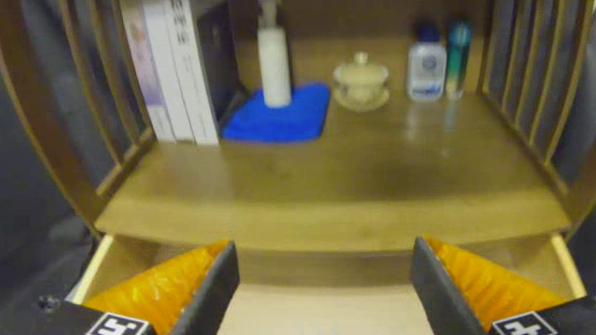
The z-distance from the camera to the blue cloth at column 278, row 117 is 47 cm.
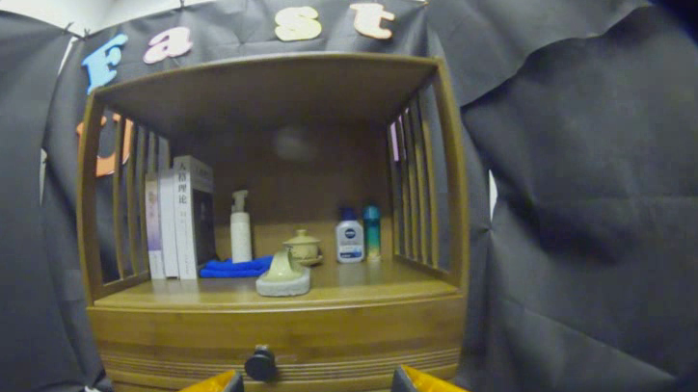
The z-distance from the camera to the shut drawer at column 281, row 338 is 34 cm.
